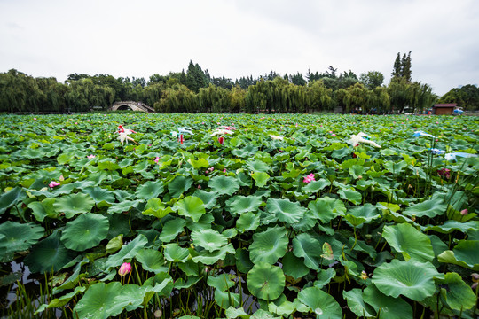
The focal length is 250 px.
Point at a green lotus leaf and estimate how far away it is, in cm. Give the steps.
Position in the image: (406, 279)
Endpoints: (372, 277), (438, 276)
Size in pixels = sqrt((438 - 372)**2 + (277 - 276)**2) = 66 px
Real size ~ 48.0 cm
Depth = focal length * real size / size in pixels = 250 * 48.0 / 66 = 181.8 cm
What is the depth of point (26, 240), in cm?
197.4
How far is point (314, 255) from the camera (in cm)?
194.9
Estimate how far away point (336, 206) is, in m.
2.078
